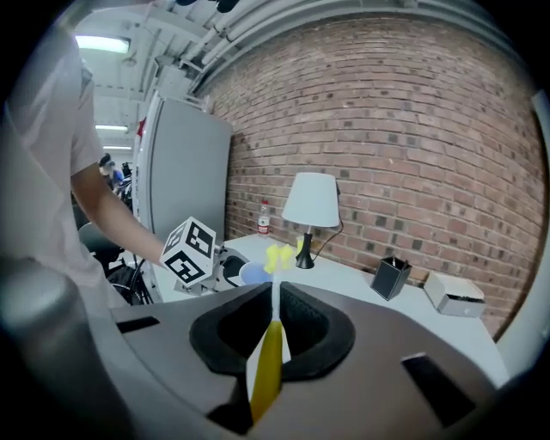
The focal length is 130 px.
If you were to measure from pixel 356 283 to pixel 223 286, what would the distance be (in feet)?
1.503

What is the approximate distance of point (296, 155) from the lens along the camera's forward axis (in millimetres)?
639

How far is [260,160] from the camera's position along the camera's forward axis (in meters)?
0.774

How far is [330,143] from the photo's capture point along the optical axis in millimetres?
533

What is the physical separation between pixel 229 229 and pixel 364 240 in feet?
3.106

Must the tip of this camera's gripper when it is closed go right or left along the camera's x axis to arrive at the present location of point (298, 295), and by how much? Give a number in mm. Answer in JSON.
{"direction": "right", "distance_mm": 21}

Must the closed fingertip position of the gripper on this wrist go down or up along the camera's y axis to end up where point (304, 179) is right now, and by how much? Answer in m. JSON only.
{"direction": "up", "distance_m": 0.181}

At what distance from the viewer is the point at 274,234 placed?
0.773m

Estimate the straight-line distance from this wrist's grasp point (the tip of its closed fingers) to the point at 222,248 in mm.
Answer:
166

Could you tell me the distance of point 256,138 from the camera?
30.56 inches

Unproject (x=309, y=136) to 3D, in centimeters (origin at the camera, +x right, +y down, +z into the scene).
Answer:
(16.3, -41.3, 58.3)

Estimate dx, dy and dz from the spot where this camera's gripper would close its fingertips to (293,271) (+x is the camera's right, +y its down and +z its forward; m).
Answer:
(0.067, 0.150, 0.360)

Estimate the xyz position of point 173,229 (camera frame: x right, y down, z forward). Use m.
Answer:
(-0.616, 0.070, 0.647)

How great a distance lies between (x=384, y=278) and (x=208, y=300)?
0.500 meters

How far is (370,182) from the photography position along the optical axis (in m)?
0.463

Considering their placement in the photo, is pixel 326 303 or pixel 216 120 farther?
pixel 216 120

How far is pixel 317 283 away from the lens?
0.411 m

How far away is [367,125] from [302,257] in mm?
641

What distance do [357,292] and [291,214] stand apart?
13.84 inches

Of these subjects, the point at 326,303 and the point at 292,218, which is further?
the point at 292,218

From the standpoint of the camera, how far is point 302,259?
50.9cm

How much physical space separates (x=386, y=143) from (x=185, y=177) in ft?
3.356

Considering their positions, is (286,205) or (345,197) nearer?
(286,205)

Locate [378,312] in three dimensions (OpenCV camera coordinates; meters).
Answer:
(0.052, 0.049, 0.048)

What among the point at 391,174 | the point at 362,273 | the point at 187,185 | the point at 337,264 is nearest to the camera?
the point at 391,174

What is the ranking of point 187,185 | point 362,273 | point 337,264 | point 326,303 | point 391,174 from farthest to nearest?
point 187,185
point 337,264
point 362,273
point 391,174
point 326,303

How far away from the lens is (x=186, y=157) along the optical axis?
0.623 metres
